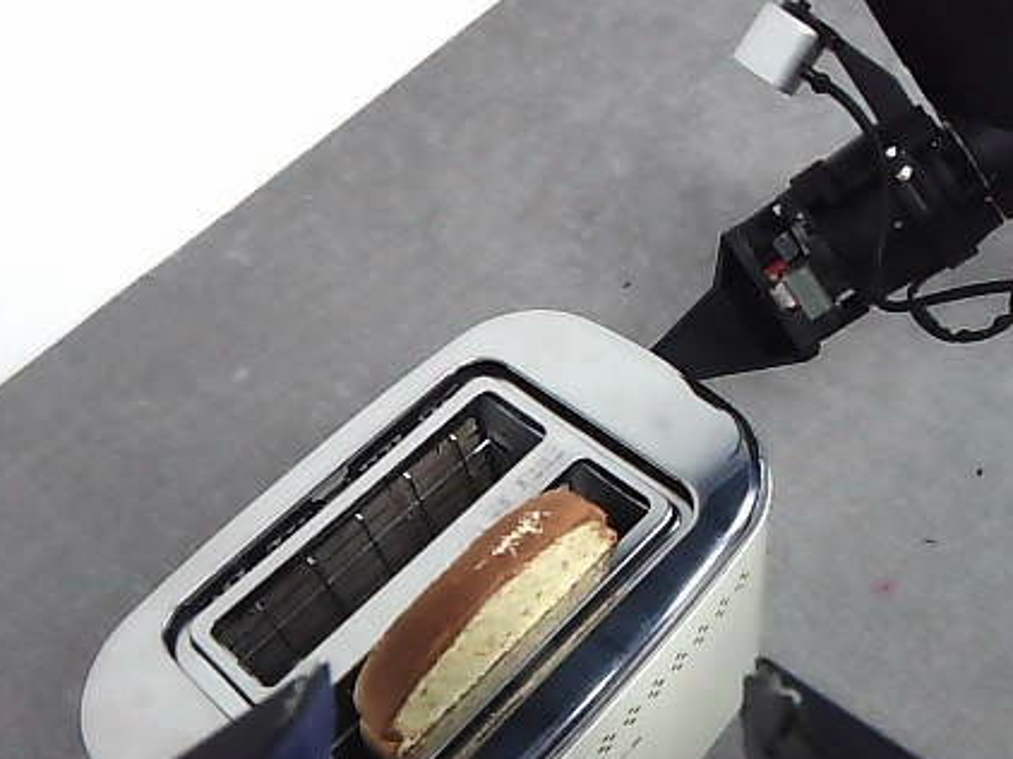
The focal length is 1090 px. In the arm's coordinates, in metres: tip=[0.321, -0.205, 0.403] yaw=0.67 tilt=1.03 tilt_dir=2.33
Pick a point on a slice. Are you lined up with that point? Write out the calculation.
Slice: pixel (483, 623)
Going straight down, the gripper lands: below the picture
Error right in the picture ≈ -0.044 m
Error up in the picture ≈ 0.109 m
Picture right, in the arm's axes = (cos(yaw), sin(yaw)) = (cos(0.67), sin(0.67)) = (0.784, 0.621)
Picture up, in the arm's axes = (-sin(yaw), cos(yaw)) = (-0.621, 0.784)
Move = error right * picture right + error up * picture up = -0.044 * (0.784, 0.621) + 0.109 * (-0.621, 0.784) = (-0.102, 0.058) m
Goal = tip + move = (0.321, -0.205) + (-0.102, 0.058) = (0.219, -0.147) m
Length of the move = sqrt((-0.102)^2 + 0.058^2) = 0.117 m
Lined up (within 0.02 m)? 0.117 >= 0.02, so no
